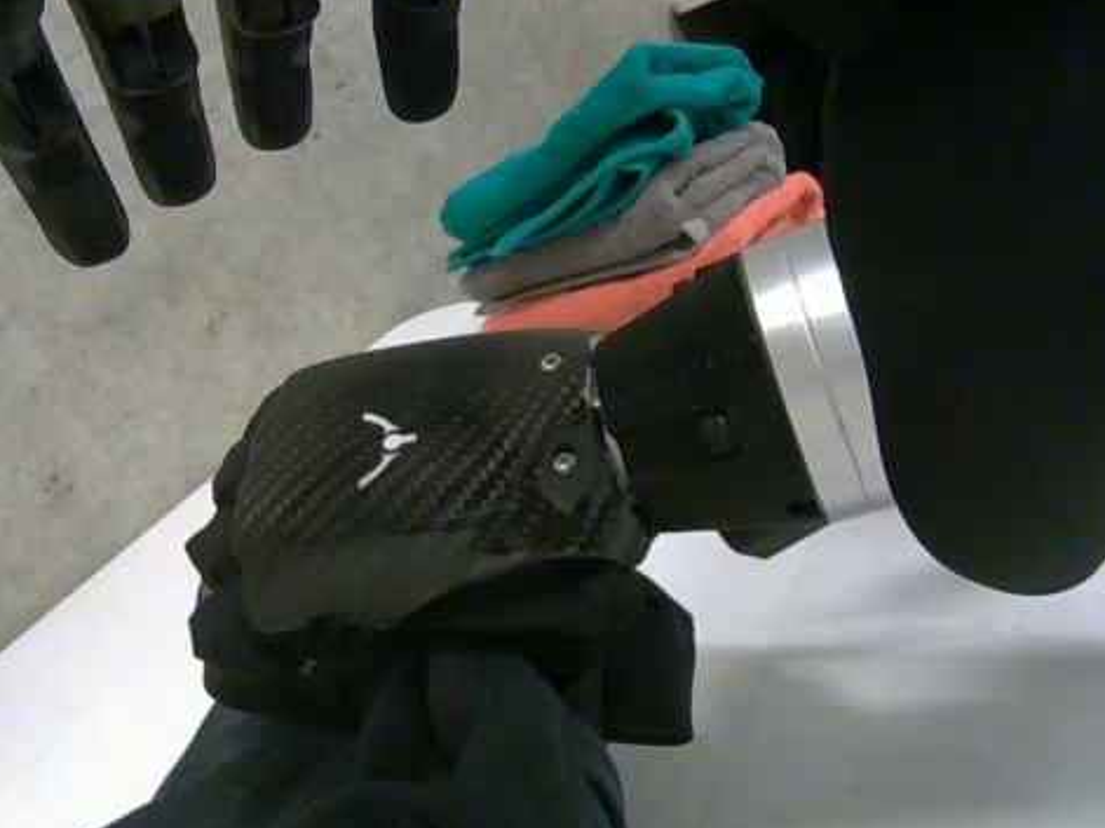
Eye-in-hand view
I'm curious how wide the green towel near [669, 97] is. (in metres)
0.068 metres
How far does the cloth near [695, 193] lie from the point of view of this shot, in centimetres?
57.6 centimetres
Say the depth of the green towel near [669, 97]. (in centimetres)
54.6 centimetres
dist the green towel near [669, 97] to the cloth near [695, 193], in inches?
2.4 inches
